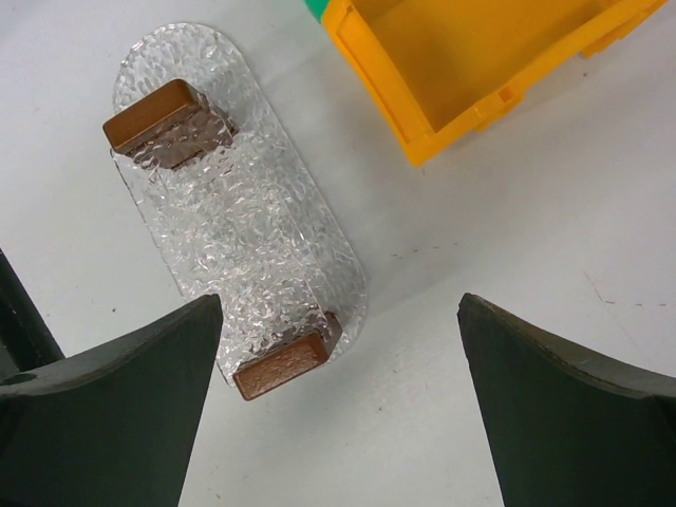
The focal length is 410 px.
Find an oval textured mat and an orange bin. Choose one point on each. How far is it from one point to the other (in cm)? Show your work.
Oval textured mat: pixel (318, 226), depth ~ 32.0 cm
Orange bin: pixel (465, 63), depth ~ 30.1 cm
Offset across the image ~ 16.0 cm
Depth offset = 32.0 - 30.1 = 1.9 cm
Distance = sqrt(offset across the image**2 + depth offset**2) = sqrt(16.0**2 + 1.9**2) = 16.1 cm
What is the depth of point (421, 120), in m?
0.268
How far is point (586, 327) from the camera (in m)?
0.299
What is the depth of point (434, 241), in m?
0.311
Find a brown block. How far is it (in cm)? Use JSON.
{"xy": [170, 126], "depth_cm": 25.7}
